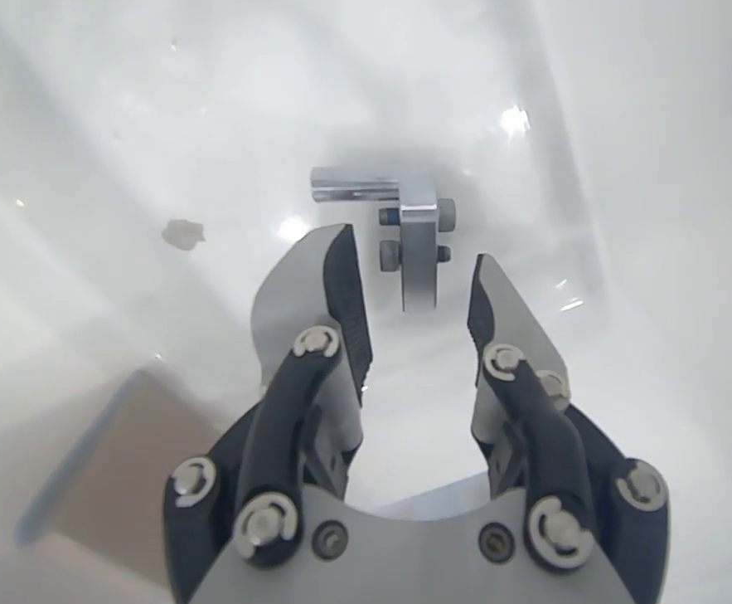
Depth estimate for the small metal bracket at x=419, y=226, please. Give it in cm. Close to 10.9 centimeters.
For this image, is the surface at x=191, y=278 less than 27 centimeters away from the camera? yes
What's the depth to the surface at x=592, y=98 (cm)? I'd estimate 10.4 centimeters.
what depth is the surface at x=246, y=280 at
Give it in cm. I'd estimate 14.0 centimeters.
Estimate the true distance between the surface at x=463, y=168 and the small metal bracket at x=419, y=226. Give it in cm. roughly 2.6 centimeters
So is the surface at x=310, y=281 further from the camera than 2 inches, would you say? yes
